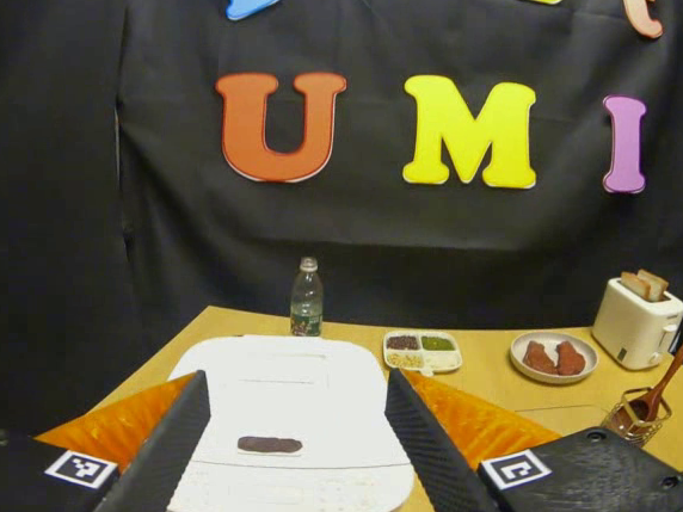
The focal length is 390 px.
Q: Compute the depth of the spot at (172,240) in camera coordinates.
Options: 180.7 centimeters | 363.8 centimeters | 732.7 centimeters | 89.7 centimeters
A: 89.7 centimeters
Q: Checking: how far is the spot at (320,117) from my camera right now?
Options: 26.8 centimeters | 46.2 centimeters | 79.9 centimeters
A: 79.9 centimeters
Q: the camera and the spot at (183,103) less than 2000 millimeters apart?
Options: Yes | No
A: Yes
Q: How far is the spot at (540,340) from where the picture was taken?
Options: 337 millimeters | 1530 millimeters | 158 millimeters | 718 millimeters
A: 718 millimeters
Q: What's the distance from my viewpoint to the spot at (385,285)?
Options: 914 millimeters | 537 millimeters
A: 914 millimeters
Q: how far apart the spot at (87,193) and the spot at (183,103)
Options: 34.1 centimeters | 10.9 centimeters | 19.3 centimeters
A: 34.1 centimeters
